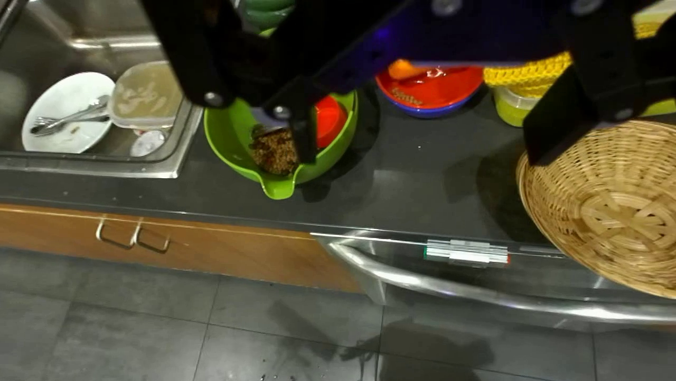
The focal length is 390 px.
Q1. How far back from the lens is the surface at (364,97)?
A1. Around 50.2 centimetres

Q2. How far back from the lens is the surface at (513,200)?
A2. Around 41.6 centimetres

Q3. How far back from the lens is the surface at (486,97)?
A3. Around 46.8 centimetres

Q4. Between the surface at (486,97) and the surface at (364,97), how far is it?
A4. Around 14.9 centimetres

